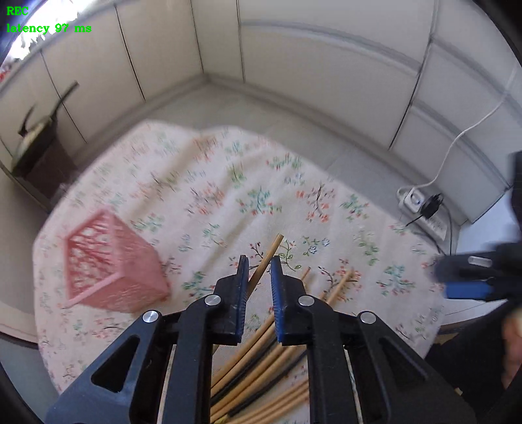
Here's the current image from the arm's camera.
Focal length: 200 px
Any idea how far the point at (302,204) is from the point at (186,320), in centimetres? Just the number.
21.3

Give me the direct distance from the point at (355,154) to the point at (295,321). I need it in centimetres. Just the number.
74.2

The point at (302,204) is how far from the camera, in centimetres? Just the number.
25.4

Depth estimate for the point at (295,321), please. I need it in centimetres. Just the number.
6.9

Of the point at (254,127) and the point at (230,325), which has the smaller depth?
point at (230,325)

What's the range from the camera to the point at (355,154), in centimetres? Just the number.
67.5

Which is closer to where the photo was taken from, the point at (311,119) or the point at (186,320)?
point at (186,320)

